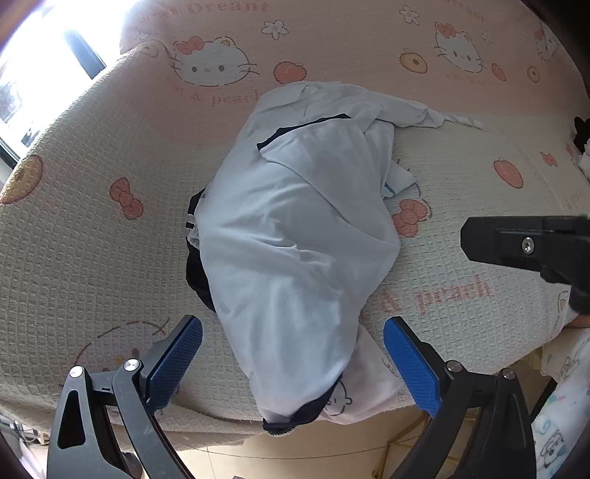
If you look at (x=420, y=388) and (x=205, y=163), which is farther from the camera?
(x=205, y=163)

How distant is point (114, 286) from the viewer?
0.17 m

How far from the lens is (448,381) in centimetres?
5.8

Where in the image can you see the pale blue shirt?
[295, 235]

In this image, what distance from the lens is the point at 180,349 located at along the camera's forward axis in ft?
0.28

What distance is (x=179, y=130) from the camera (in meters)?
0.29

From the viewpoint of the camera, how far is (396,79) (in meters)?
0.31

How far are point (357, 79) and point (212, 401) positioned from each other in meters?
0.54

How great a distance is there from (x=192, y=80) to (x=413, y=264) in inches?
19.03

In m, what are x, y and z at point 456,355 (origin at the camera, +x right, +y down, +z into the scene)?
(0.168, 0.108, 0.169)

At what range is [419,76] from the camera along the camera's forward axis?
295 millimetres

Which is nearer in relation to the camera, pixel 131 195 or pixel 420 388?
pixel 420 388

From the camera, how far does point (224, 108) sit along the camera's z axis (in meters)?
0.35

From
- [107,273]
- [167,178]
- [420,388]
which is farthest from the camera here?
[167,178]

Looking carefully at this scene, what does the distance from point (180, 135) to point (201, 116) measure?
0.07 m

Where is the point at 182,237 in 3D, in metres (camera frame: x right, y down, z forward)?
(-0.131, -0.015, 0.249)

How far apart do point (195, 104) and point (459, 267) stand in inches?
18.76

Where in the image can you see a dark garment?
(195, 265)

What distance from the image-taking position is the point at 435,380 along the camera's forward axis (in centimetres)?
6.1
